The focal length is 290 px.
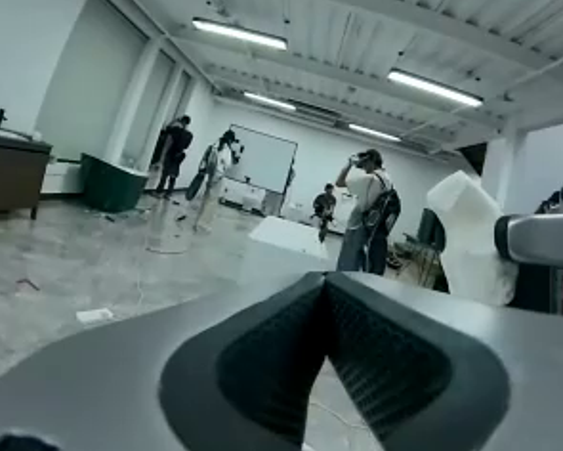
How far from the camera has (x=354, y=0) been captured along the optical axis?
6.141 feet

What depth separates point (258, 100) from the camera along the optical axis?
475.7 centimetres

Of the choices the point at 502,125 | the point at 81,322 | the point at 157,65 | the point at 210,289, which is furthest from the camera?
the point at 157,65

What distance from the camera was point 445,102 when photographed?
364.6 cm

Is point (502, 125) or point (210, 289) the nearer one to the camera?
point (210, 289)

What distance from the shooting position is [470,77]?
2.80 m

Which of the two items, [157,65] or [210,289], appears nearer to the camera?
[210,289]

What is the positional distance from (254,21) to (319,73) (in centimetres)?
124.3

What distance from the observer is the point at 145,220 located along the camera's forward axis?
4094 millimetres

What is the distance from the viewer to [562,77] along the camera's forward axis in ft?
5.92

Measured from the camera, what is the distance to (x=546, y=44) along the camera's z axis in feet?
5.33

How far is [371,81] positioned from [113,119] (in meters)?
4.10

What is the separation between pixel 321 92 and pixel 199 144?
2.35 m

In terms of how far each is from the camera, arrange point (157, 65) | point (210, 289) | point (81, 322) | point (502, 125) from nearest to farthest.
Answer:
point (81, 322), point (210, 289), point (502, 125), point (157, 65)

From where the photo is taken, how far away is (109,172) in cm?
352.6

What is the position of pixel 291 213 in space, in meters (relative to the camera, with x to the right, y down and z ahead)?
(0.160, -0.206, 5.017)

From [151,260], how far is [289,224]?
1.77m

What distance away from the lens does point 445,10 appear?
5.809ft

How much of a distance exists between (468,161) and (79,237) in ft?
20.32

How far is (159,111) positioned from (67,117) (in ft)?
5.79

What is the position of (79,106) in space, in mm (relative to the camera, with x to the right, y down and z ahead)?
(-2751, -1387, 3266)

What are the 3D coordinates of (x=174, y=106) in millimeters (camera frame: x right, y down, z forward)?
(-1964, -2015, 4724)

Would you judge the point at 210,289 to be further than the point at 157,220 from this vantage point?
No
